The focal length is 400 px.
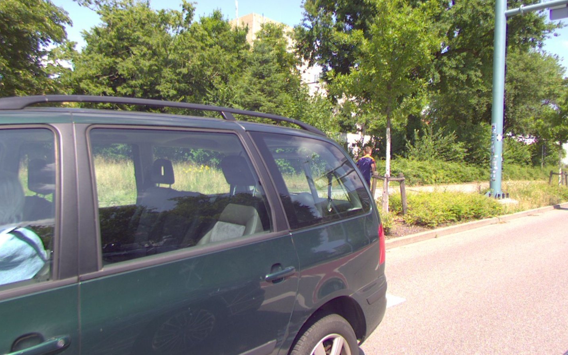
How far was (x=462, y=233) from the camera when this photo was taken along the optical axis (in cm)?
887

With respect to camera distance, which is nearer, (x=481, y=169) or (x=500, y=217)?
(x=500, y=217)

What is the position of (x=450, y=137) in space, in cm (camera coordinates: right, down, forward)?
(994, -237, 2481)

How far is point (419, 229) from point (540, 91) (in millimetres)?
33106

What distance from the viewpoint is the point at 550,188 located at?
15940 mm

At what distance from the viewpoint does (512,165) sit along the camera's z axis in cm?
3052

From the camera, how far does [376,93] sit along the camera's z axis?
9022 millimetres

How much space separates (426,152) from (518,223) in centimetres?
1287

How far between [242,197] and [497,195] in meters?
12.2

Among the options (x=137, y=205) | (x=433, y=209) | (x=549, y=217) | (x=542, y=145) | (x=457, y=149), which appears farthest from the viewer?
(x=542, y=145)

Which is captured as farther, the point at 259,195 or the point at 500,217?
the point at 500,217

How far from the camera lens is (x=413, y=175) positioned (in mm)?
21034

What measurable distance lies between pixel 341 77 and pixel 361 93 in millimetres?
759

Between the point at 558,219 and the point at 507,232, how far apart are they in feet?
11.3

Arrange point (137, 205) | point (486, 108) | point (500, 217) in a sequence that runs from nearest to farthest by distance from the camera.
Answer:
point (137, 205)
point (500, 217)
point (486, 108)

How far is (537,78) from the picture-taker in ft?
117

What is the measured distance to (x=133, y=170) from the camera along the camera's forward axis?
5.23ft

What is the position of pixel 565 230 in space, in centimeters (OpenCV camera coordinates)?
(627, 113, 949)

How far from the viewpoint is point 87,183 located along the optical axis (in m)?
1.68

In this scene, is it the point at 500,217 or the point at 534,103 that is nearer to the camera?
the point at 500,217

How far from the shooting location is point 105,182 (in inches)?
69.2

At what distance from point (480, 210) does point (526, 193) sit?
4.93 m

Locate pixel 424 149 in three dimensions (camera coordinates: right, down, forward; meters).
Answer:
(7.81, -1.55, 23.01)
